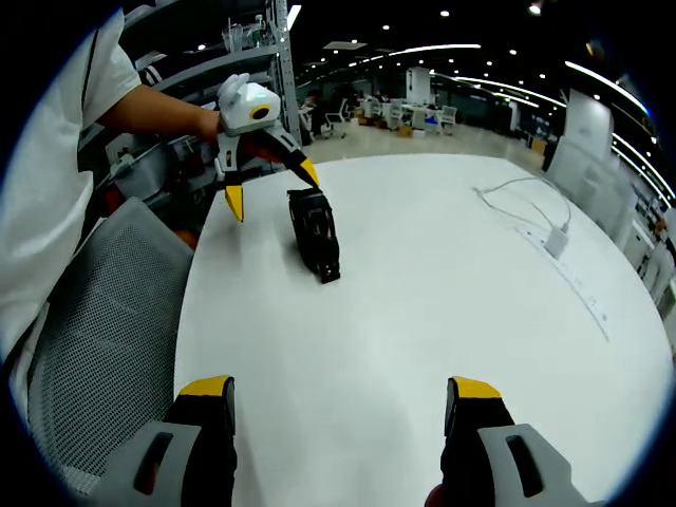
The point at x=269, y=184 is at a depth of forty-nine centimetres.
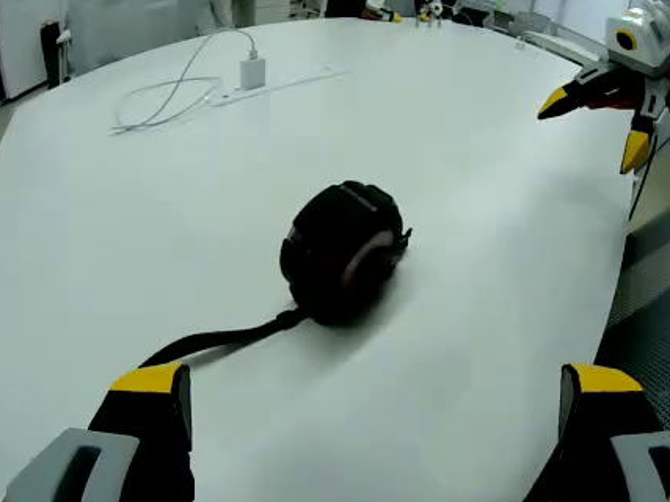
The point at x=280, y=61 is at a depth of sixty-four centimetres.
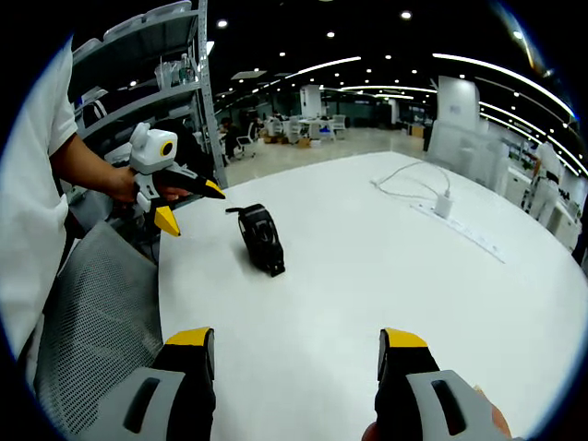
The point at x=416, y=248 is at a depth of thirty centimetres.
